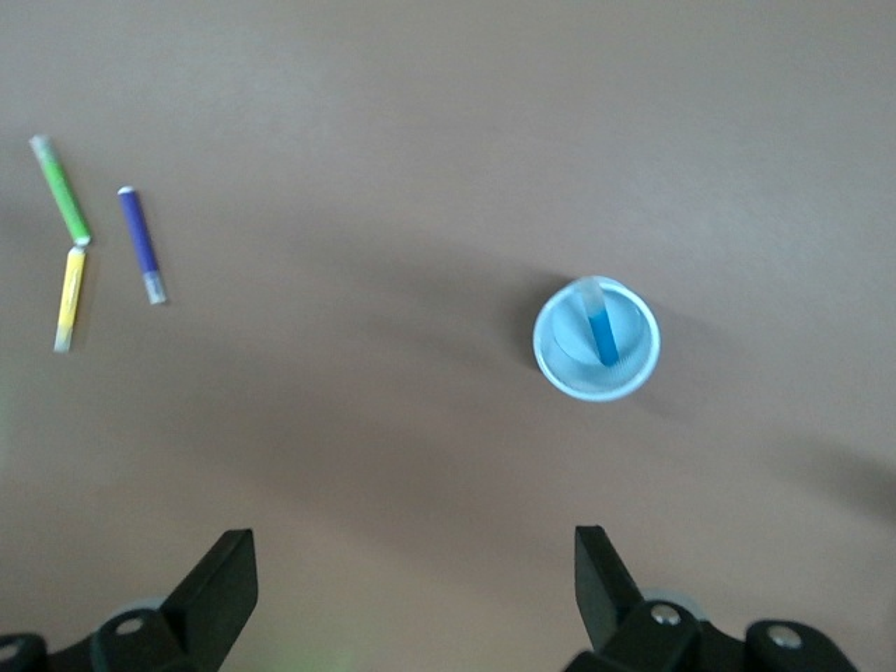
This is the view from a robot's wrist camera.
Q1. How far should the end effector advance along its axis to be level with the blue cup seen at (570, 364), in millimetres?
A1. The blue cup seen at (570, 364) is 311 mm ahead.

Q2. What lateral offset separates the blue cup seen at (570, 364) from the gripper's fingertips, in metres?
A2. Roughly 0.118 m to the right for the blue cup seen at (570, 364).

